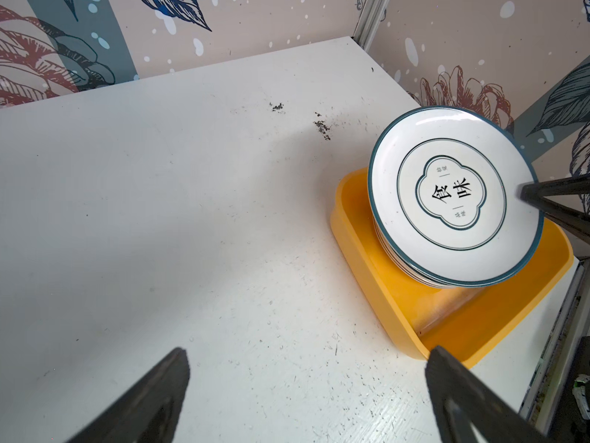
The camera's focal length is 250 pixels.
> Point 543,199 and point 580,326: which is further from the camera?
Point 580,326, it's more distant.
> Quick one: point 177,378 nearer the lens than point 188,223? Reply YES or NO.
YES.
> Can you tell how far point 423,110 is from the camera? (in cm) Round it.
About 26 cm.
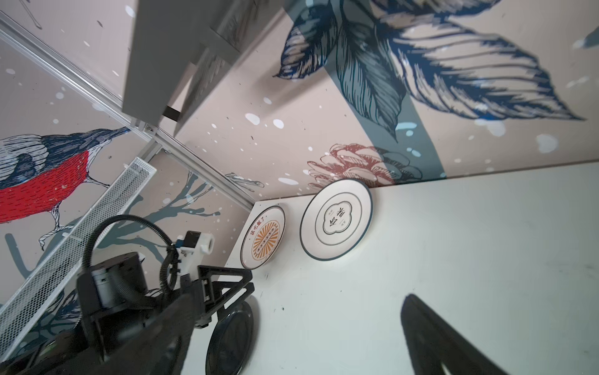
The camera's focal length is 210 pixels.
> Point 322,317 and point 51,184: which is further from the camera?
Point 51,184, it's more distant.
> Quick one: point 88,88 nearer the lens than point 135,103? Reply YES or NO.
NO.
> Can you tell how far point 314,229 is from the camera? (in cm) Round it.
About 48 cm.
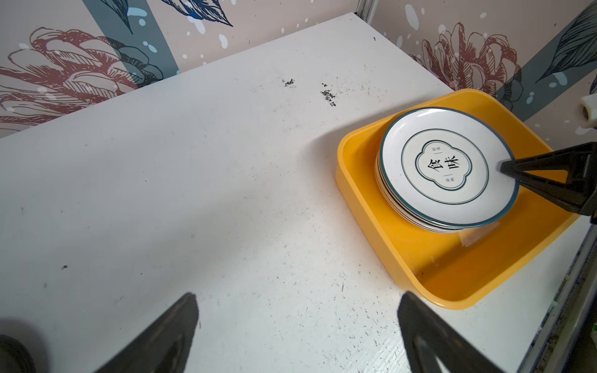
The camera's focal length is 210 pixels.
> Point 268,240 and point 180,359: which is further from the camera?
Point 268,240, it's more distant.
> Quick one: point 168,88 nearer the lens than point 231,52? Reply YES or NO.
YES.
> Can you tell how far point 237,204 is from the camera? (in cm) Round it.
About 33 cm.
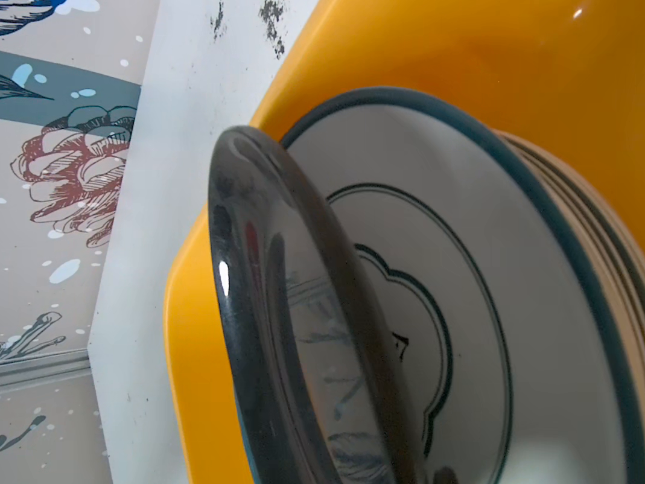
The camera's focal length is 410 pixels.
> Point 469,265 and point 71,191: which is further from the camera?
Point 71,191, it's more distant.
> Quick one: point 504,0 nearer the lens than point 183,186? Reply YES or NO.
YES.
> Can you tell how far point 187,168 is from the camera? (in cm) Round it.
About 45 cm.
